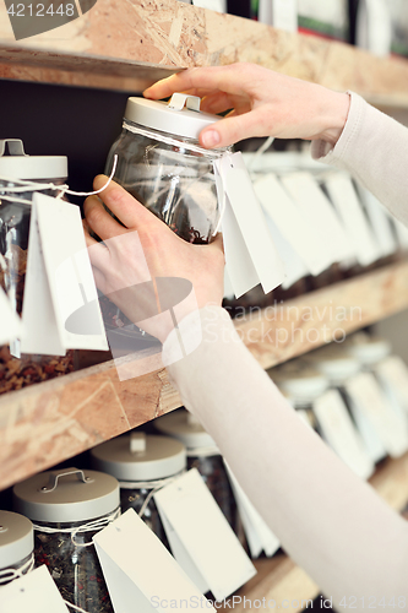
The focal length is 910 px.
estimated depth of the metal jar lid located at [66, 495] ... 0.827 meters
the spot at [153, 365] or the spot at [313, 93] in front ... the spot at [153, 365]
camera depth of the white price tag located at [59, 283] ... 0.688 meters
